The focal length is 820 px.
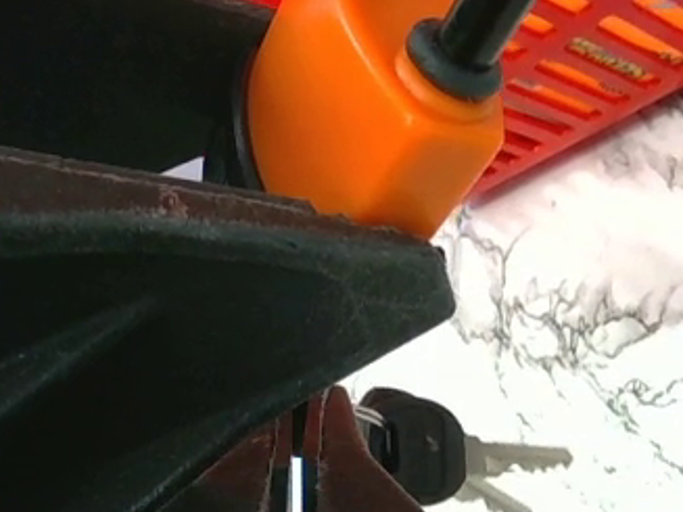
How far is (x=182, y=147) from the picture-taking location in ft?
0.438

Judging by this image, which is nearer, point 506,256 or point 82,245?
point 82,245

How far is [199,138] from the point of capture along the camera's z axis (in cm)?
13.4

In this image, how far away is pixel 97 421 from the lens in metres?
0.088

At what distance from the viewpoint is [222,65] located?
0.126 metres

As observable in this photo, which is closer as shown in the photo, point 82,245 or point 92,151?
point 82,245

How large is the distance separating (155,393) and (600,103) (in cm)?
25.0

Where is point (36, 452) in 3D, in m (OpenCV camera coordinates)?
(-0.032, 0.021, 0.086)

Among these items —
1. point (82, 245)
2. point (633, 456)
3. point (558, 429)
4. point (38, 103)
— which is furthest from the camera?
point (558, 429)

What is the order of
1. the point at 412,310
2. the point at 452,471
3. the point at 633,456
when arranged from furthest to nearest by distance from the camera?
the point at 633,456 → the point at 452,471 → the point at 412,310

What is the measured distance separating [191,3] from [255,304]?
54 mm

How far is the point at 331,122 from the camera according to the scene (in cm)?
9.4

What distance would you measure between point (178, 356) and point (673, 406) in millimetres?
217

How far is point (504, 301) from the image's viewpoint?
0.354m

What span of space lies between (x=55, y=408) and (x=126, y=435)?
0.012m

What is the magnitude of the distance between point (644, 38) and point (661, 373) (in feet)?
0.359

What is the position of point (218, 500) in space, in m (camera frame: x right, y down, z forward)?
(-0.014, 0.028, 0.092)

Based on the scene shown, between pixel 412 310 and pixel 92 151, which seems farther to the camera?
pixel 92 151

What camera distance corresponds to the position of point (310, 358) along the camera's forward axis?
95mm

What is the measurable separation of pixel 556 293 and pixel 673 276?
0.183 ft

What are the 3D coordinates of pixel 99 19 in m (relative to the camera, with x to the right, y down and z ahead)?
(-0.034, -0.033, 0.116)

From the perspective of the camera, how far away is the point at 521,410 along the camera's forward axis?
322 mm

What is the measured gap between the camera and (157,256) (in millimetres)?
77
